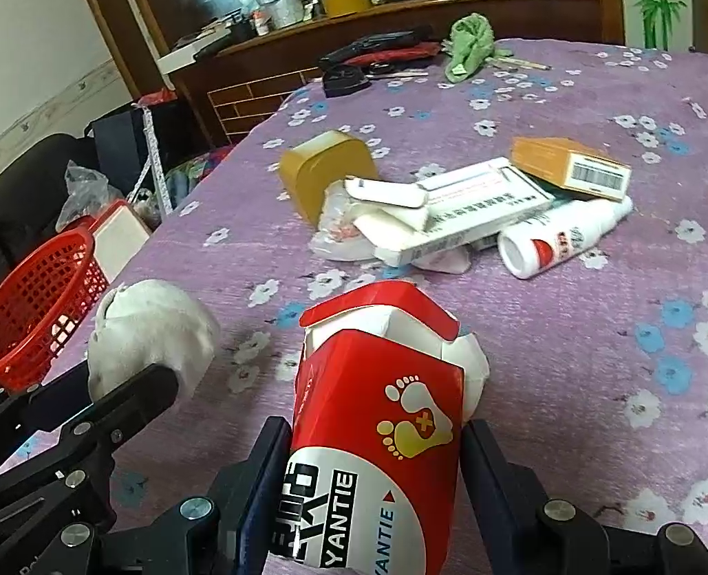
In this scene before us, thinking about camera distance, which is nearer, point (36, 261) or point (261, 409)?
point (261, 409)

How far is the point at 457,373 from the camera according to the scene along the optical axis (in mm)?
120

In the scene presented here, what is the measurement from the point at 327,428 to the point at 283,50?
1.061 meters

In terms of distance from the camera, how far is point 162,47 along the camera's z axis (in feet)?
3.610

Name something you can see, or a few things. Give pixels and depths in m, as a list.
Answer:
- basket (30,310): 0.434 m

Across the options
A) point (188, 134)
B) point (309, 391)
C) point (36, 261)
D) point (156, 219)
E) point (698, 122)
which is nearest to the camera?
point (309, 391)

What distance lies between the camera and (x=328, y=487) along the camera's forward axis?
0.287 ft

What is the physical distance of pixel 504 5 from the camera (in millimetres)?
667

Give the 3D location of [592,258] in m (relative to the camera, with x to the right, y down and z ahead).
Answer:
(0.144, -0.019, 0.227)

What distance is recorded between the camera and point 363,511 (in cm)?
8.6

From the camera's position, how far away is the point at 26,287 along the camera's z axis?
0.426 m

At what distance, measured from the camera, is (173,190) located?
3.470 feet

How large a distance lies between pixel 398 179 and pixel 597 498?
11.11 inches

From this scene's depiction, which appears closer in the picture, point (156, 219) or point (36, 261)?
point (36, 261)

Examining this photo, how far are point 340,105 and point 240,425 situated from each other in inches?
18.13

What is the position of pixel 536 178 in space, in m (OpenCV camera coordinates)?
(0.123, -0.076, 0.262)

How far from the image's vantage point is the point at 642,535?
0.060 m

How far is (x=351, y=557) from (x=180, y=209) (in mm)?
437
